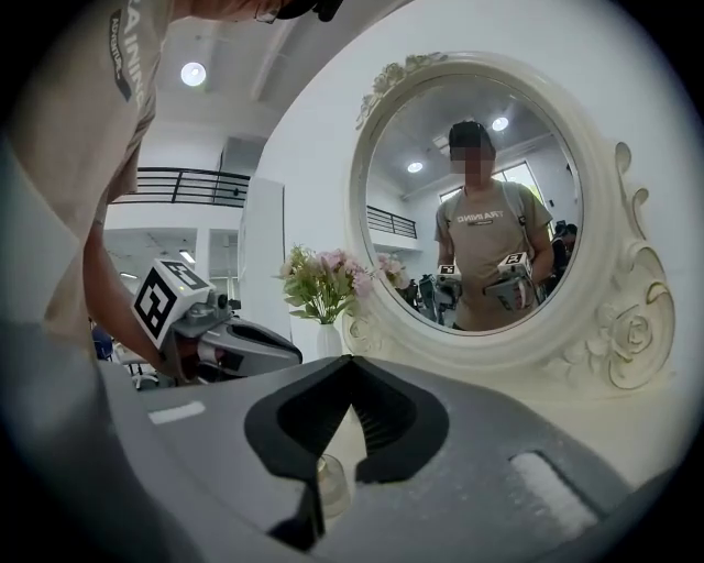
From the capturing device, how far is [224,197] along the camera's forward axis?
9.056ft

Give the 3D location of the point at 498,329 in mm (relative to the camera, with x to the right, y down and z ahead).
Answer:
(221, 78, 198)

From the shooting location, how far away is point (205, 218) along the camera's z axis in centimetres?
238.4

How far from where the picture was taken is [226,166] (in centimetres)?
285.3

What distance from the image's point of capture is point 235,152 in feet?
9.611

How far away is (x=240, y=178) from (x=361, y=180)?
3.992 metres

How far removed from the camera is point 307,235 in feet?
2.383

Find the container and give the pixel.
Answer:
[329, 484]

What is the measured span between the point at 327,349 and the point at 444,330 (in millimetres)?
253

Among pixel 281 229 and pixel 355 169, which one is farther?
pixel 281 229

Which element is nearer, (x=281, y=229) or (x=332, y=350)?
(x=332, y=350)

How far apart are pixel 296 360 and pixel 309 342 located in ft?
2.234

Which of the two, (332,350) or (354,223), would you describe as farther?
(354,223)

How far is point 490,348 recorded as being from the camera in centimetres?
18.9

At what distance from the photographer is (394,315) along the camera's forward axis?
1.072 feet

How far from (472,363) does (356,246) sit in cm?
34.7

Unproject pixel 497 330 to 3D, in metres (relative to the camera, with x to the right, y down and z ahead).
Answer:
(0.220, 0.080, 0.199)

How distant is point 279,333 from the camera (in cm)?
98.5
